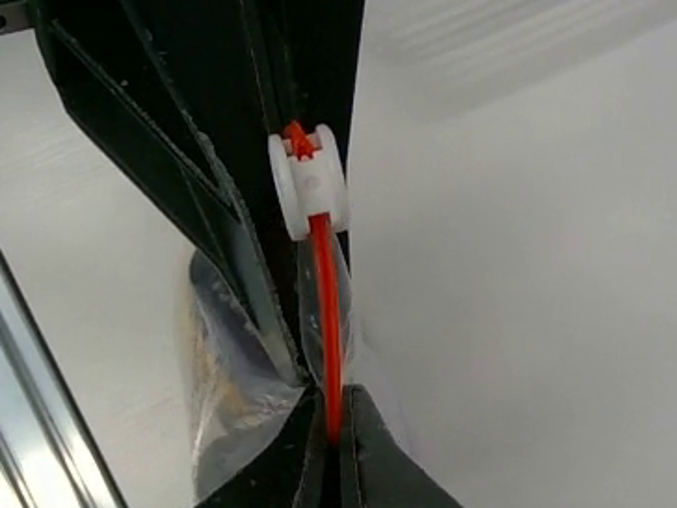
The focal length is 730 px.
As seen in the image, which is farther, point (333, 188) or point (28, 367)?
point (28, 367)

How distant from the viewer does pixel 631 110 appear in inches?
20.91

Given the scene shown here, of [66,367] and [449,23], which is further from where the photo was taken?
[449,23]

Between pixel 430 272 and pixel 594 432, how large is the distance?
15.0 centimetres

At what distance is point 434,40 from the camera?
20.82 inches

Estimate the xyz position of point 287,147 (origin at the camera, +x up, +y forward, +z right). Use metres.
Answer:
(0.016, 0.115, -0.008)

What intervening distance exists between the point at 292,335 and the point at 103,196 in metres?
0.368

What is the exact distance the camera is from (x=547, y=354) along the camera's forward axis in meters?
0.476

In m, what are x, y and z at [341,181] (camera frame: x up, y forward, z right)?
(0.011, 0.118, 0.001)

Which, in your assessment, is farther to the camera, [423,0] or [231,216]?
[423,0]

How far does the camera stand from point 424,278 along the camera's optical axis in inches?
18.96

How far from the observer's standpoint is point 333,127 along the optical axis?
12.4 centimetres

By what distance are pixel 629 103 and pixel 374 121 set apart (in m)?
0.190

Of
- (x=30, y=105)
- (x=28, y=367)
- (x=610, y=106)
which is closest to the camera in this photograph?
(x=28, y=367)

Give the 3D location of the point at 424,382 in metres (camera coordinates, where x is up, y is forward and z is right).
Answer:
(-0.082, 0.463, 0.056)

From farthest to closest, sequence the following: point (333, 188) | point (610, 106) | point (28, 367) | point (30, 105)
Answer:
point (610, 106) → point (30, 105) → point (28, 367) → point (333, 188)

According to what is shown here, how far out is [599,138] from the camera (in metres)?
0.522

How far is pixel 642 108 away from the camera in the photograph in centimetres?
53.2

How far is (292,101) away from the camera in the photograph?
0.118 meters

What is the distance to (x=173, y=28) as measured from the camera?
10.5 cm

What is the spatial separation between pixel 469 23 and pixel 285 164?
461 mm

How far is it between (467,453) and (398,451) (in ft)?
1.212

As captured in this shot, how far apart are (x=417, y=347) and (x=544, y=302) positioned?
0.093m
